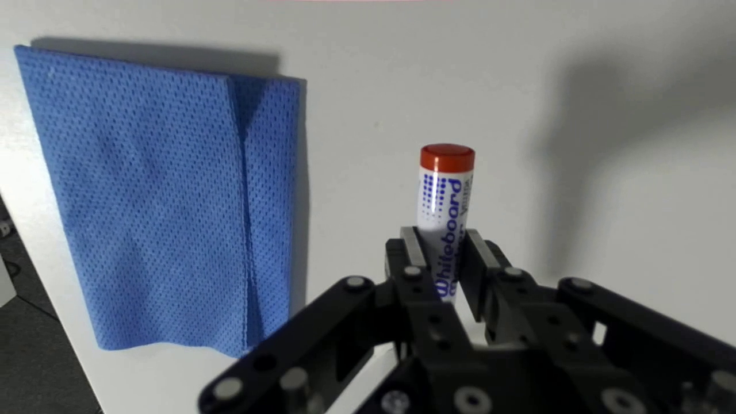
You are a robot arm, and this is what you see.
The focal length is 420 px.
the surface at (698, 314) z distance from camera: 26.2cm
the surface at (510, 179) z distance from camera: 22.5cm
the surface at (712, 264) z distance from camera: 24.5cm
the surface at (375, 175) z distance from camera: 22.8cm
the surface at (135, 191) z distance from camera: 23.0cm
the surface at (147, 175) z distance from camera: 22.5cm
